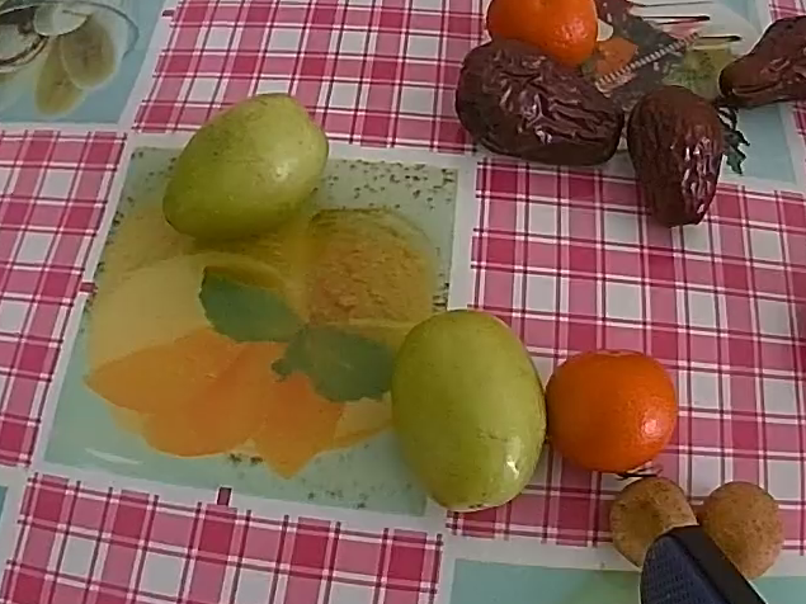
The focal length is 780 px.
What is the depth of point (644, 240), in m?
0.23
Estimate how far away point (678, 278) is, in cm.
22.5
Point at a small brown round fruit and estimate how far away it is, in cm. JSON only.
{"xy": [745, 523], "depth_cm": 17.4}
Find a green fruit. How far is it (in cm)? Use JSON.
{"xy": [463, 386], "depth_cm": 18.4}
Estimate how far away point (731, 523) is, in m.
0.17
